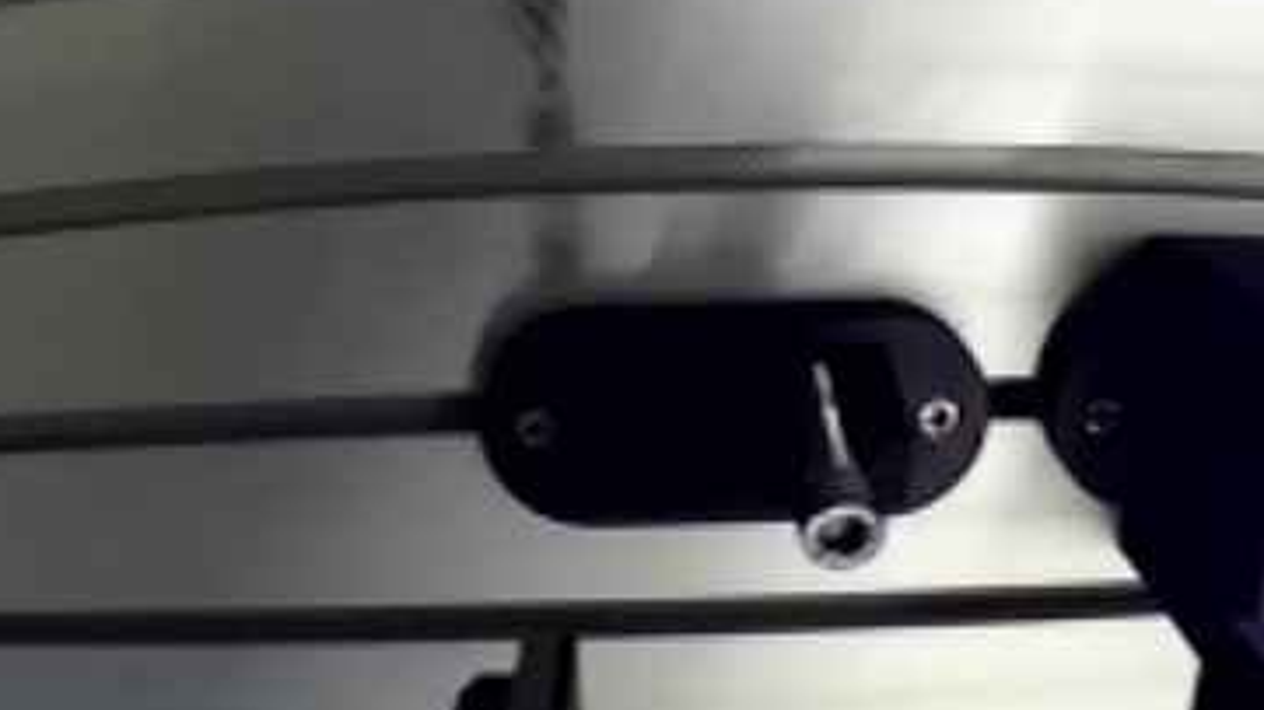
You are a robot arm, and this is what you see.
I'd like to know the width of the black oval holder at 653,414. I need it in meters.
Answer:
0.045 m.
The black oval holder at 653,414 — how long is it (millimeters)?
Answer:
104 mm.
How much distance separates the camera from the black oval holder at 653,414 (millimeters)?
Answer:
264 mm.
